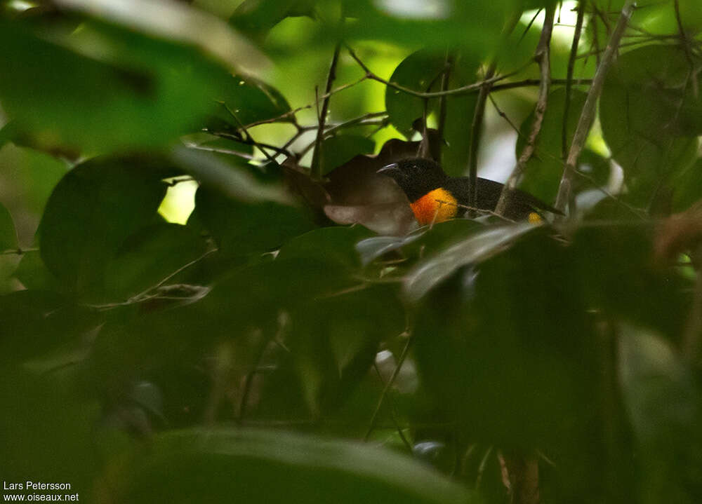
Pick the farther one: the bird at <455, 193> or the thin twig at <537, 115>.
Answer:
bird
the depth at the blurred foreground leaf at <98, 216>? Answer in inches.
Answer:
19.6
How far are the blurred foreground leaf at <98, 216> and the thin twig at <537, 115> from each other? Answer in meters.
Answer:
0.232
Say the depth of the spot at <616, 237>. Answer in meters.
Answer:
0.348
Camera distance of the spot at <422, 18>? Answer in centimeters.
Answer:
28.4
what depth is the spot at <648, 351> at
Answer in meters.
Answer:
0.331
